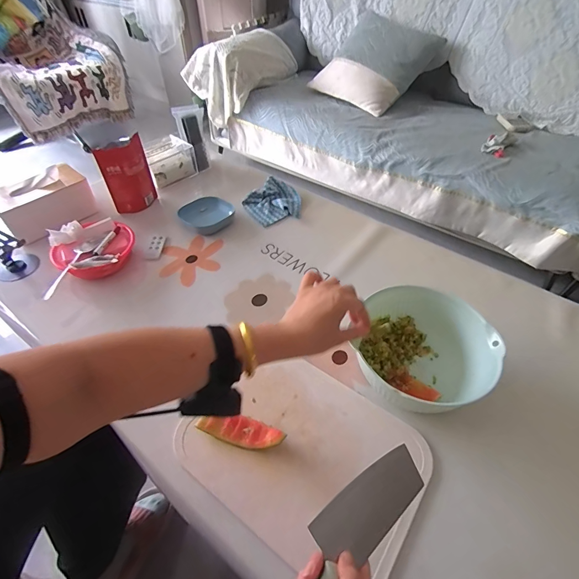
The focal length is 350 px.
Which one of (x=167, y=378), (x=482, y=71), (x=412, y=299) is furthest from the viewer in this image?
(x=482, y=71)

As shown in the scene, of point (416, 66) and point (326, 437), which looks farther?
point (416, 66)

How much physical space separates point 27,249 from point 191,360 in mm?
789

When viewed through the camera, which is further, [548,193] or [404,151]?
[404,151]

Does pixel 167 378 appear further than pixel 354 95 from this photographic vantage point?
No

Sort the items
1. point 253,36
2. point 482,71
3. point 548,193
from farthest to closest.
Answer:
point 253,36
point 482,71
point 548,193

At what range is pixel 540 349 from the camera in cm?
71.8

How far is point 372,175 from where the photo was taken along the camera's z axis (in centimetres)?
146.3

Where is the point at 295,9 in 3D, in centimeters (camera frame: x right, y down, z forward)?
(3.2, -155.1, 196.1)

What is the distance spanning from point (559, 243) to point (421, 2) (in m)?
1.259

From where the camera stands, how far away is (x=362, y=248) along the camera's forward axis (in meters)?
0.868

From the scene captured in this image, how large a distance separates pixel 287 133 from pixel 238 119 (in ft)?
0.916

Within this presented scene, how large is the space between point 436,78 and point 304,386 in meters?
1.667

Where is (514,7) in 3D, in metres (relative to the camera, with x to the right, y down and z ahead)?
(0.895, -1.121, 1.409)

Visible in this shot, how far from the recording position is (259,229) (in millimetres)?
932

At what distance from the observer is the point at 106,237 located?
81.9 centimetres

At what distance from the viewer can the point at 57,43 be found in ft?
7.060

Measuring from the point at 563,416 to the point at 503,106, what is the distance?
4.650ft

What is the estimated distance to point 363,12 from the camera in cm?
171.2

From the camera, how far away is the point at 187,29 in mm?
2152

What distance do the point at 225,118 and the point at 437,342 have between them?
1.522 meters

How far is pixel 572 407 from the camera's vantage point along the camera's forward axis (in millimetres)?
626

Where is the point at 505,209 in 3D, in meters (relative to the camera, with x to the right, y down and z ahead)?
(0.744, -0.276, 1.219)
